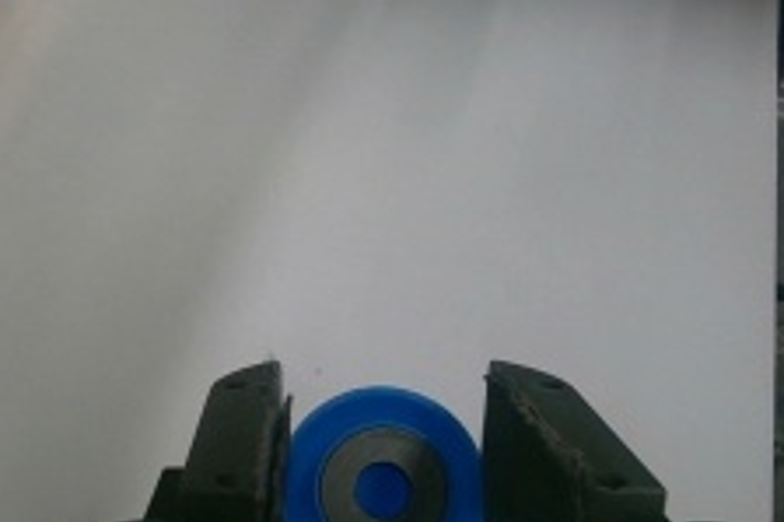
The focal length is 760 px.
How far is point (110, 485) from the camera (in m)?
0.20
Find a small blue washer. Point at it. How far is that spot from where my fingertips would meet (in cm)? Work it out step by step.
Where the fingertips would meet: pixel (383, 429), depth ~ 11.4 cm
Small blue washer: pixel (376, 411), depth ~ 9.1 cm
Ahead = object depth - fingertip depth = 9.1 - 11.4 = -2.3 cm
Right of the fingertips ~ -0.3 cm
Down from the fingertips ~ -0.4 cm
Total distance = sqrt(ahead**2 + right**2 + down**2) = sqrt((-2.3)**2 + (-0.3)**2 + (-0.4)**2) = 2.4 cm
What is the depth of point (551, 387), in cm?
9.6
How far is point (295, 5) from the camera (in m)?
0.29
